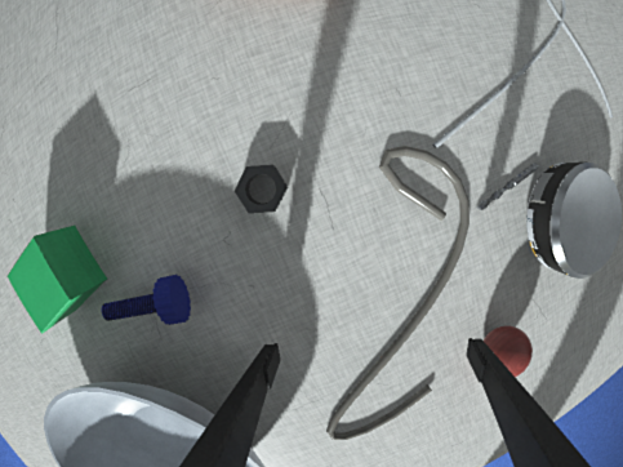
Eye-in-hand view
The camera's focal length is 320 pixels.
left or right for the drill bit @ column 508, row 185
Right.
If the gripper moves 2 inches in the direction it points, is it still short of the can @ column 574, row 218, or not? Yes or no?
No.
how much left or right till im lined up with the point at column 102, row 71
Answer in inches.
Left: 7.0 inches.
What translation of the gripper, in its own frame, lands the fingertips on the nut @ column 244, row 188? Answer in inches.
Left: 2.8 inches, up: 3.5 inches, forward: 0.6 inches.
how far is the hand from the block @ column 54, row 276 at the finger tips
Answer in inches.
7.5 inches.
how far left or right do the fingers have to go to be in line with the bowl @ column 145, row 456
Answer in inches.
Left: 7.6 inches.
how far do my fingers have to go to hit the bolt @ column 165, row 299, each way
Answer in inches.
Left: 4.5 inches, up: 1.3 inches, back: 0.4 inches.
